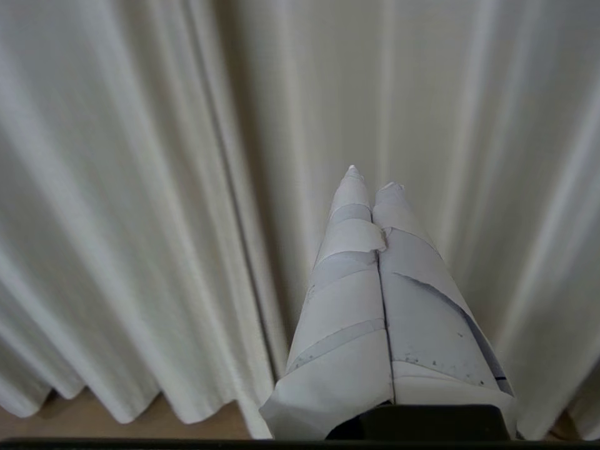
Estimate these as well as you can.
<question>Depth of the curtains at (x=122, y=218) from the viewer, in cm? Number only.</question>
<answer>67.4</answer>
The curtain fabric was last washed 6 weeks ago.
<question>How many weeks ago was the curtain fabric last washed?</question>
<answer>6 weeks ago</answer>
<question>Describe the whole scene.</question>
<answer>Pale curtains hang in long folds across the view, with a strip of brownish floor showing beneath them. In front of them are two tapered gripper fingers wrapped in white, paper-like material with overlapping strips. A dark edge runs along the bottom of the picture.</answer>
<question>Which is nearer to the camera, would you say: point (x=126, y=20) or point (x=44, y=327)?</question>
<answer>point (x=126, y=20)</answer>
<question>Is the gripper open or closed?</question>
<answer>Closed, or very nearly so</answer>
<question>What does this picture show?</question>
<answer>It shows a gripper with two white-wrapped, pointed fingers in front of pale hanging curtains.</answer>
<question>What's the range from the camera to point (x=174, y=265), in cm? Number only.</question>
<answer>76.3</answer>
